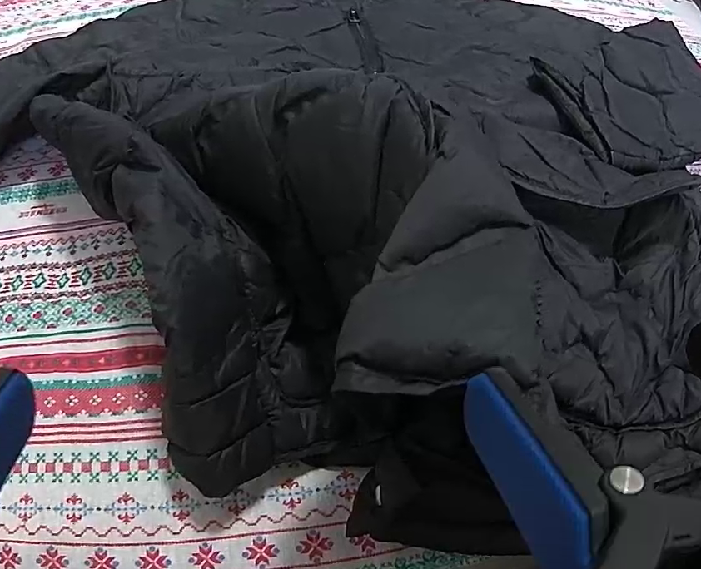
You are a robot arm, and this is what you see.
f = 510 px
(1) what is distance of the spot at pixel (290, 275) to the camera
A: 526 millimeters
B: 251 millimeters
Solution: B
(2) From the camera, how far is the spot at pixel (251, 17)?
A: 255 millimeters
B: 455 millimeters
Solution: B
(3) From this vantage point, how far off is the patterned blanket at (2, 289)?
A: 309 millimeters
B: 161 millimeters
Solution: A
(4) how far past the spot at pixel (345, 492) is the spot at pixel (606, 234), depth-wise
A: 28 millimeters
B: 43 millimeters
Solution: B
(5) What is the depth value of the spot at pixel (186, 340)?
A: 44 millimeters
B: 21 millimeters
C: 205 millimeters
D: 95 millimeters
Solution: C
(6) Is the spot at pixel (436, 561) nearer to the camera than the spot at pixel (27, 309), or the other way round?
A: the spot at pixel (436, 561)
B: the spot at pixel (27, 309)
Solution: A
